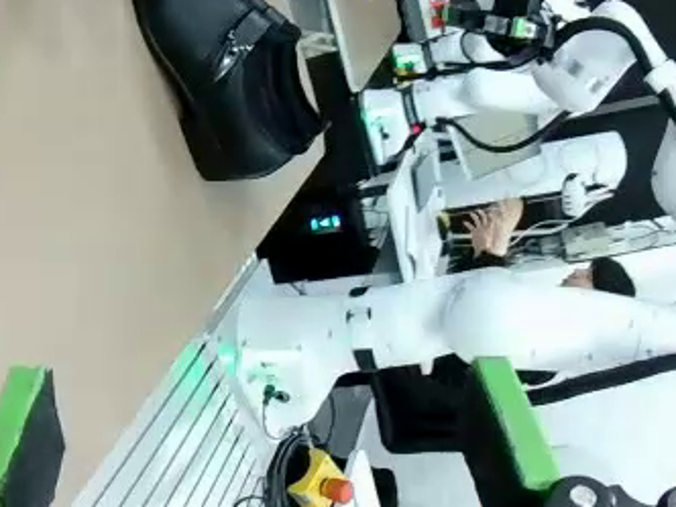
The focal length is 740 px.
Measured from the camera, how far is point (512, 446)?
0.116 meters

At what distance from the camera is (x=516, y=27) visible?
35.64 inches

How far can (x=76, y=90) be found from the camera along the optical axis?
0.485 m

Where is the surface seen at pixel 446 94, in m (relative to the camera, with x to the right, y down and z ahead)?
(0.309, -0.437, 2.015)

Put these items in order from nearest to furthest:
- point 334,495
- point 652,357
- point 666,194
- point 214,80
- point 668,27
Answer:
point 214,80 < point 652,357 < point 666,194 < point 334,495 < point 668,27

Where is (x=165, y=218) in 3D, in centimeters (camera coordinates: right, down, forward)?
(-14.0, -2.7, 59.1)

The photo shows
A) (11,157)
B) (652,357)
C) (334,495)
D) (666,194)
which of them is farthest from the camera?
(334,495)

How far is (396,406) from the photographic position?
2564mm

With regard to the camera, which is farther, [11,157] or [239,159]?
[239,159]

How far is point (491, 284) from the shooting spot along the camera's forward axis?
0.906 m

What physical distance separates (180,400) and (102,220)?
0.389 m

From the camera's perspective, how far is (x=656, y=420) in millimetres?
3421

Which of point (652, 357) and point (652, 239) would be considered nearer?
point (652, 357)

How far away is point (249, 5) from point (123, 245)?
0.268 m

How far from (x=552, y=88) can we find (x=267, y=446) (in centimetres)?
66.4

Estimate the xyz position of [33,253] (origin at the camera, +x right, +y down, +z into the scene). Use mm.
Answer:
(-183, 2, 421)

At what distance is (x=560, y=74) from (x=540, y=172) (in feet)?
7.768

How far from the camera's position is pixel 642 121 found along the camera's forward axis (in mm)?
4495

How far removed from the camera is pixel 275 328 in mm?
980

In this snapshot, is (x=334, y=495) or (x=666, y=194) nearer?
(x=666, y=194)

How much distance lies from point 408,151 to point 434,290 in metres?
1.453

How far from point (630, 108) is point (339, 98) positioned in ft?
10.592

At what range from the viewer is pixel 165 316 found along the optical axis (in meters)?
0.567
